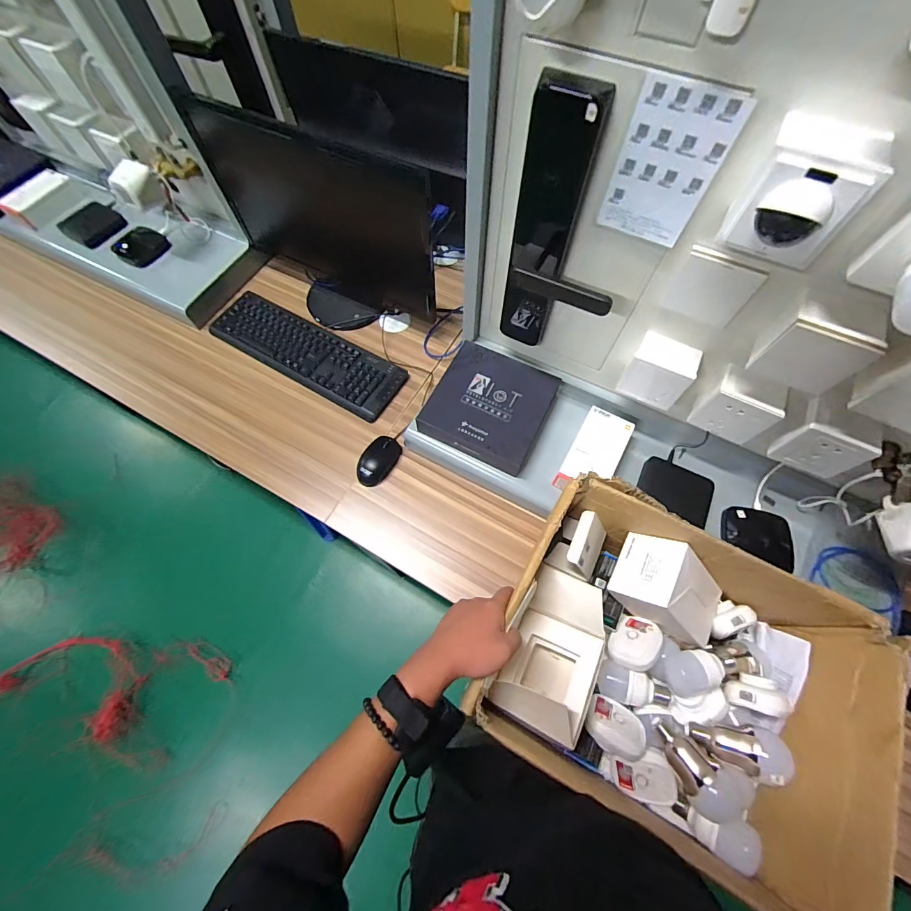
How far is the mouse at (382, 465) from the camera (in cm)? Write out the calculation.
Edge pixels: (394, 438), (361, 485)
Actual span ≈ 11.1 cm
Span in pixels = √((394 - 361)² + (485 - 438)²) = 57 px
Focal length ≈ 390 px
Depth = focal length × actual span / span in pixels = 390 × 11.1 / 57 = 75.9 cm
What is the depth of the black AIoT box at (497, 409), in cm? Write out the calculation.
Edge pixels: (439, 381), (542, 430)
Actual span ≈ 20.9 cm
Span in pixels = √((542 - 439)² + (430 - 381)²) = 114 px
Depth = focal length × actual span / span in pixels = 390 × 20.9 / 114 = 71.5 cm
